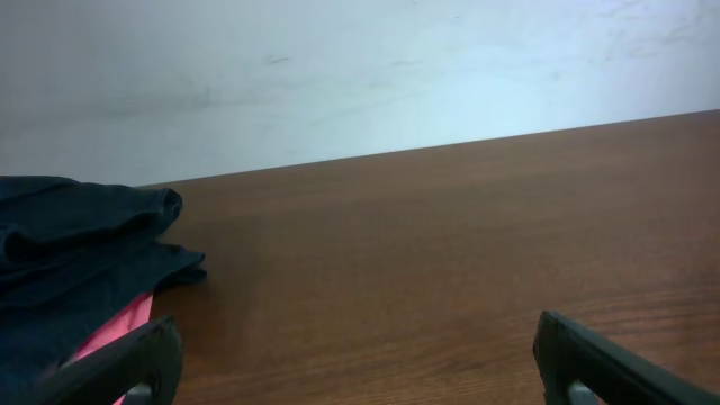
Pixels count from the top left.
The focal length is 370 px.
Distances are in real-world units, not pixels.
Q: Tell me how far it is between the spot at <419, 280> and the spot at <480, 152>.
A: ~32.5 cm.
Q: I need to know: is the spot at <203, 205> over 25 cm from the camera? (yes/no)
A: Yes.
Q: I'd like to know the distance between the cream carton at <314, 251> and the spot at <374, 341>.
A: Not visible.
